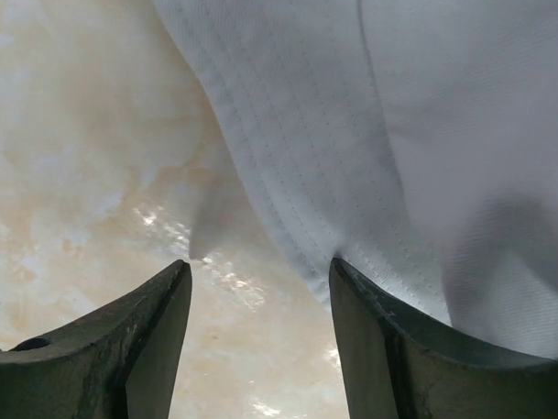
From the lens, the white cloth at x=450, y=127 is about 5 in away.
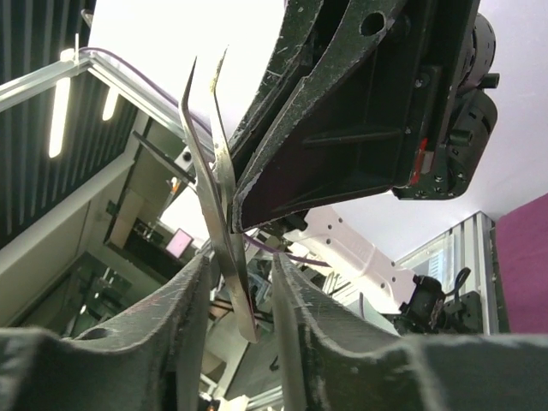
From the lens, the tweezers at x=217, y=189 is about 5 in away.
